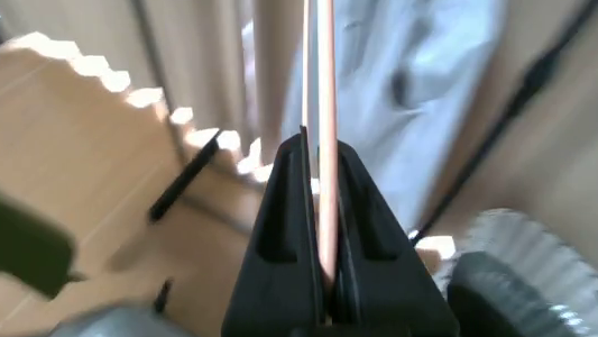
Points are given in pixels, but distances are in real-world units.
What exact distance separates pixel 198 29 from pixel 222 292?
781mm

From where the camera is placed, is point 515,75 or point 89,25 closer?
point 515,75

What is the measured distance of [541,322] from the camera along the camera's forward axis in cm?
82.4

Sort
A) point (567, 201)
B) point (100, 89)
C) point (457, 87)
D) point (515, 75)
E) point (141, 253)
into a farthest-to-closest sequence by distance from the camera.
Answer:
1. point (100, 89)
2. point (141, 253)
3. point (567, 201)
4. point (515, 75)
5. point (457, 87)

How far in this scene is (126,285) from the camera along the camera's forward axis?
1.097 meters

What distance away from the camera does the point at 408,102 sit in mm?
470

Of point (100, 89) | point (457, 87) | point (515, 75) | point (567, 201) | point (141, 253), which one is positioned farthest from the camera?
point (100, 89)

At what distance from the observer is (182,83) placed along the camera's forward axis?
1228mm

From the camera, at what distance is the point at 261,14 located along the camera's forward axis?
0.843m

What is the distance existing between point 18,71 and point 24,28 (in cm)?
22.2

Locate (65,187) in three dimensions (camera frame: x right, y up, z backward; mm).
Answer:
(-841, -67, -1283)

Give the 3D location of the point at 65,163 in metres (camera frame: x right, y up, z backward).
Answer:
(-0.879, 0.018, -1.341)

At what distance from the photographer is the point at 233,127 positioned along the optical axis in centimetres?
128.4

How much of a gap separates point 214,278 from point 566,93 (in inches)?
39.18

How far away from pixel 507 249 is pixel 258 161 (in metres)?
0.835

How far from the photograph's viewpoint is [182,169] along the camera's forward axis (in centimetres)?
132.7

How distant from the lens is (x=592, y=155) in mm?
761

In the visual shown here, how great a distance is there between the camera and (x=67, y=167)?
4.367 feet

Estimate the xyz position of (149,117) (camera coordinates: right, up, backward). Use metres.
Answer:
(-0.610, 0.207, -1.470)

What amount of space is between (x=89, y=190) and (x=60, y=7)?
0.645 metres

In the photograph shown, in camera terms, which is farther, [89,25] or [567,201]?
[89,25]

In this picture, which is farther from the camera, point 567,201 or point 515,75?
point 567,201

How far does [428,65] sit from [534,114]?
18.43 inches
